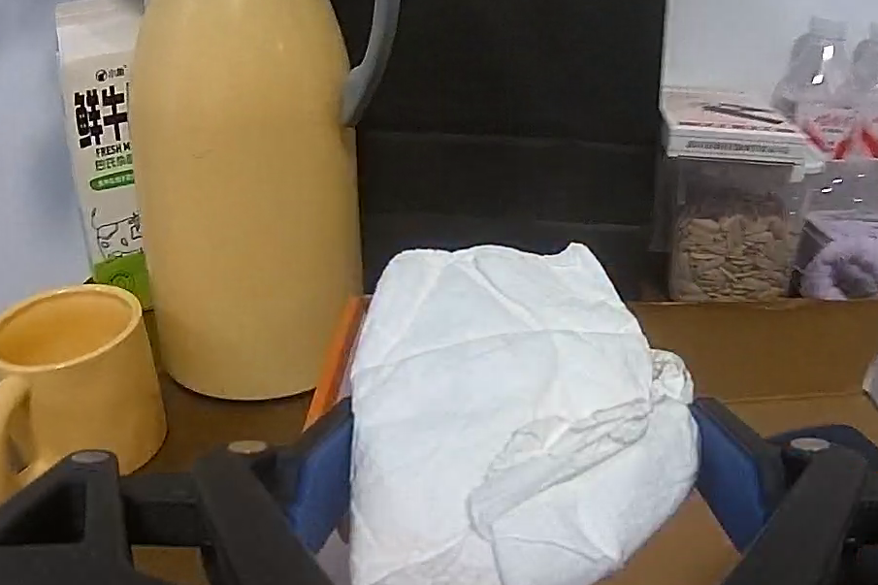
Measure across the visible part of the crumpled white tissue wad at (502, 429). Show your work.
True span ~ 6.5 cm
Endpoints: (352, 433), (696, 424)
Span in the image = sqrt((696 - 352)**2 + (433 - 424)**2) = 344 px
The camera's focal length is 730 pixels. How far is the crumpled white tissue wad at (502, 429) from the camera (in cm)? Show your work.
Depth = focal length * true span / span in the image = 730 * 6.5 / 344 = 13.8 cm
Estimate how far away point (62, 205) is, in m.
0.62
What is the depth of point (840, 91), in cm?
57.8
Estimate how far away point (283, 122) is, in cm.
35.6
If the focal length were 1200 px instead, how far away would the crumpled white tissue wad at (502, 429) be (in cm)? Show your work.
Depth = focal length * true span / span in the image = 1200 * 6.5 / 344 = 22.7 cm
